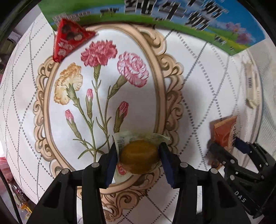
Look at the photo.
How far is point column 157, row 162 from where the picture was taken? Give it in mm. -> About 100 mm
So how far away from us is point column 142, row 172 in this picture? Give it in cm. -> About 10.0 cm
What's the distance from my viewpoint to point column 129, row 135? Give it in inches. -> About 4.2 in
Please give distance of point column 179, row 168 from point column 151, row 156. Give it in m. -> About 0.033 m
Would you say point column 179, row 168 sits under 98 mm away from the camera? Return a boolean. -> True
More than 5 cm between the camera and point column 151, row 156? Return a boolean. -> True
